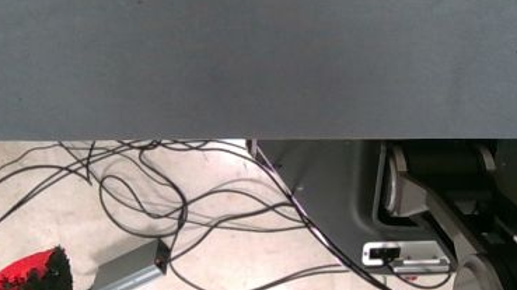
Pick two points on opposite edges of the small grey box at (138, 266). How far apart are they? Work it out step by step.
Actual size ≈ 24.2 cm
Edge pixels: (90, 289), (170, 251)
Apparent size = √((170 - 90)² + (289 - 251)²) = 89 px
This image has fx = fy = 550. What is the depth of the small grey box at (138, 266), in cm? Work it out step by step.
Distance from the camera = focal length × actual size / apparent size = 550 × 24.2 / 89 = 149.6 cm
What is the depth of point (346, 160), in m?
0.942
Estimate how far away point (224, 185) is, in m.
1.388
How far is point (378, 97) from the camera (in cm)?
24.3
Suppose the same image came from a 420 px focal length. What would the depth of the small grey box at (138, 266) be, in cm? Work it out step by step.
Distance from the camera = focal length × actual size / apparent size = 420 × 24.2 / 89 = 114.2 cm
